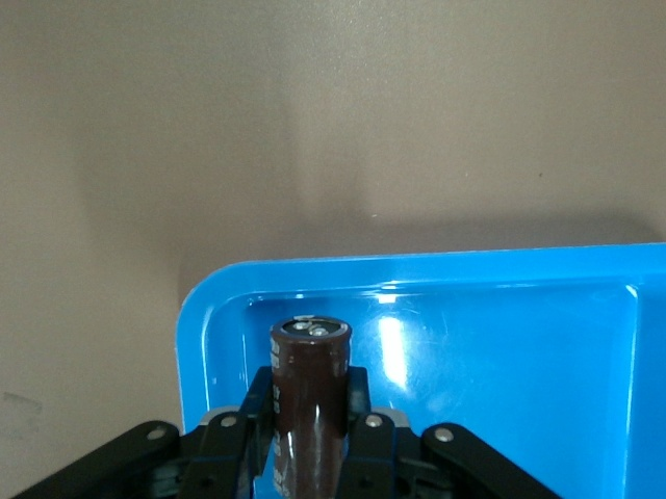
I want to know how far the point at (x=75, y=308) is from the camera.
0.205 meters
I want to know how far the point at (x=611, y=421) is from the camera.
0.228 meters
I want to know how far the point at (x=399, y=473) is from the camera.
0.107 meters
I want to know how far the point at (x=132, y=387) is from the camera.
0.212 meters
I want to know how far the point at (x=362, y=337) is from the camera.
0.213 meters
